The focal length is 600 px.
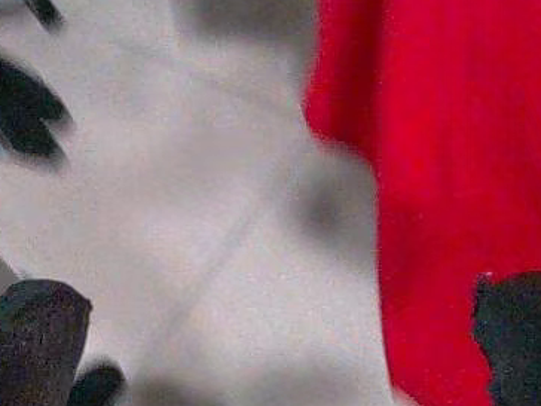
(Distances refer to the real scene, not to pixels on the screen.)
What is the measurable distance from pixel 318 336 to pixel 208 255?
0.651ft

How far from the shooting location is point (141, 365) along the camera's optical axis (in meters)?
0.772

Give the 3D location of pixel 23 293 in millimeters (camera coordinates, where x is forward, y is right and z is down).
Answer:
(86, -37, 14)

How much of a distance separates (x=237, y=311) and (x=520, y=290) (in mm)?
740

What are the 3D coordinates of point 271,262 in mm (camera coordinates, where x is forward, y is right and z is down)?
(856, -2, 87)

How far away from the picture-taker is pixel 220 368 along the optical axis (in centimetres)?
76.9

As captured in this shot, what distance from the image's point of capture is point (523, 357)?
0.085 metres

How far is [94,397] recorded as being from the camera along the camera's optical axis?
2.411 ft

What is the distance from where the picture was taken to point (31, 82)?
1.056 ft

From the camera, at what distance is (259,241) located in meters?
0.876

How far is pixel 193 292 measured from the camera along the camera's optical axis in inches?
32.72

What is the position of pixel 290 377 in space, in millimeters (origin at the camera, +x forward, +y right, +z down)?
(762, 24, 225)

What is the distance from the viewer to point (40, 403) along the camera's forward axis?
78 millimetres

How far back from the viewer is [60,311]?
89mm
